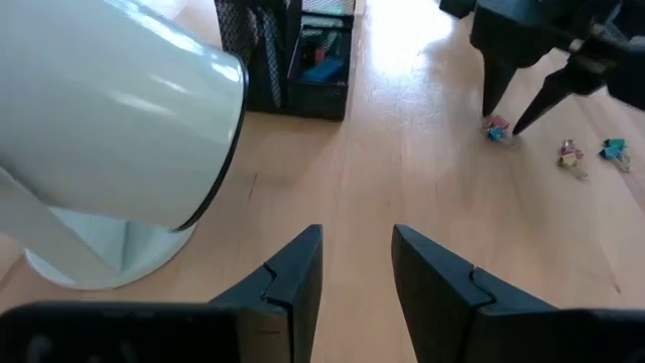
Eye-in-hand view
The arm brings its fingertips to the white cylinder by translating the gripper 8.9 cm to the left, 4.6 cm up and 3.4 cm forward.
